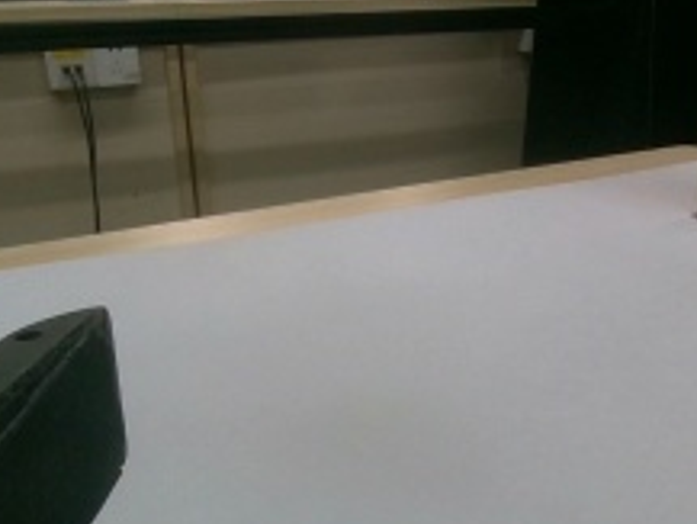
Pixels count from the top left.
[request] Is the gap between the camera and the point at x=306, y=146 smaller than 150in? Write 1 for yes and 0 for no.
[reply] 1
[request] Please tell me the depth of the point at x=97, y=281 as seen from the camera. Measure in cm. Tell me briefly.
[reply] Looking through the camera, the point at x=97, y=281 is about 40.3cm away.
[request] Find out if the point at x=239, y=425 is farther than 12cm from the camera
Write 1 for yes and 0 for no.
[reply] 1
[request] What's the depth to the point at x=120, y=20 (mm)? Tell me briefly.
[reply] The point at x=120, y=20 is at a depth of 1370mm.
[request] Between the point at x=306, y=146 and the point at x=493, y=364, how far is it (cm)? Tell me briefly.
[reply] A string stretched from the point at x=493, y=364 to the point at x=306, y=146 would measure 141.6cm.
